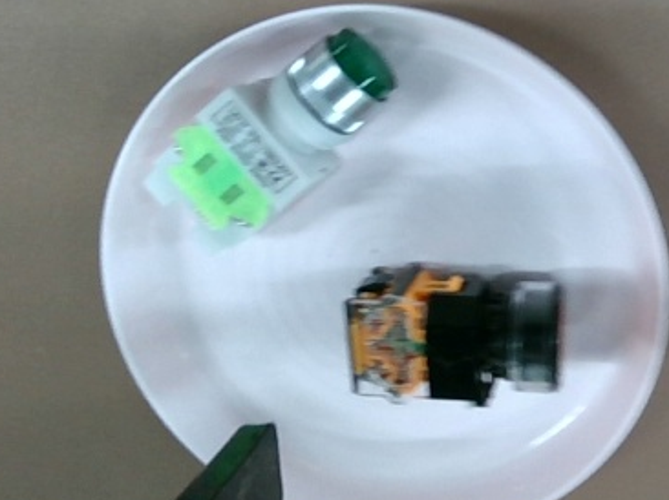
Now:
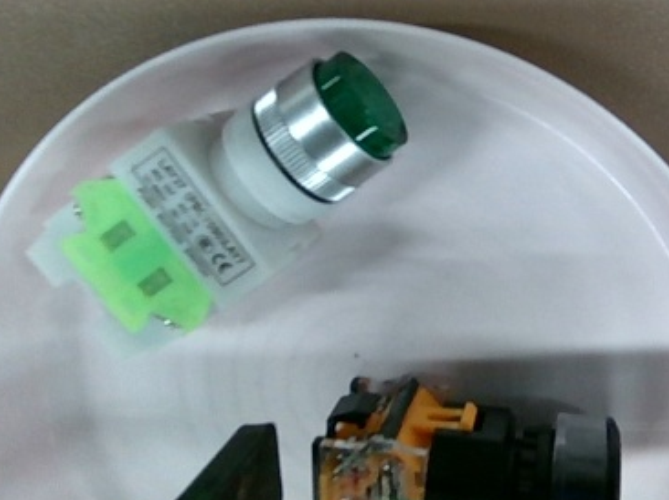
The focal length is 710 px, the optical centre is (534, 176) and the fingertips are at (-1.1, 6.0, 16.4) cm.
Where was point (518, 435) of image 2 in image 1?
[490, 296]
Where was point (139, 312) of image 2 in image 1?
[222, 216]
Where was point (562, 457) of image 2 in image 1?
[521, 308]
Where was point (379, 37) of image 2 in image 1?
[373, 16]
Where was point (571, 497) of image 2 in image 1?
[527, 333]
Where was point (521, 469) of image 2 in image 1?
[492, 316]
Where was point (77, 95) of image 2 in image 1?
[169, 73]
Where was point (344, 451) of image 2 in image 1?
[368, 306]
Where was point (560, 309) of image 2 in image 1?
[519, 208]
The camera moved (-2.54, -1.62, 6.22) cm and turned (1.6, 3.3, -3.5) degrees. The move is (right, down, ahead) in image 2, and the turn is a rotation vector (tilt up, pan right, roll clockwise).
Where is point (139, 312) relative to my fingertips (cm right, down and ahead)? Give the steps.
In image 1: (222, 216)
Lens distortion: small
Without the rotation = (222, 216) rotated by (-1.6, -3.3, 3.5) degrees = (169, 216)
Shift in y = 216 - 312 = -96 px
Pixels from centre = 216 - 176 = 40 px
Depth = (focal length × move down - pixels from centre × move ahead) / shift = (710 × (-1.62) - 40 × 6.22) / (-96) = (-1150.2 - 248.8) / (-96) = -1399 / (-96) = 14.6 cm
Right of the camera = (x - centre x) × depth / focal length = (139 - 534) × 14.6 / 710 = -8.1 cm
Down from the camera = (y - centre y) × depth / focal length = (312 - 176) × 14.6 / 710 = 2.8 cm
Offset = (right, down, depth) - fingertips = (-8.1, 2.8, 14.6) - (-1.1, 6.0, 16.4) = (-7.0, -3.2, -1.8) cm
Would the fingertips close on that exact spot? no
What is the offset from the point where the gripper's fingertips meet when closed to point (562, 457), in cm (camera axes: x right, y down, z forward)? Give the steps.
In image 1: (521, 308)
Lens distortion: small
Without the rotation = (521, 308) rotated by (-1.6, -3.3, 3.5) degrees = (471, 327)
Shift in y = 327 - 457 = -130 px
Pixels from centre = 327 - 176 = 151 px
Depth = (focal length × move down - pixels from centre × move ahead) / shift = (710 × (-1.62) - 151 × 6.22) / (-130) = (-1150.2 - 939.22) / (-130) = -2089.42 / (-130) = 16.1 cm
Right of the camera = (x - centre x) × depth / focal length = (562 - 534) × 16.1 / 710 = 0.6 cm
Down from the camera = (y - centre y) × depth / focal length = (457 - 176) × 16.1 / 710 = 6.4 cm
Offset = (right, down, depth) - fingertips = (0.6, 6.4, 16.1) - (-1.1, 6.0, 16.4) = (1.7, 0.4, -0.3) cm
Would the fingertips close on that exact spot? yes
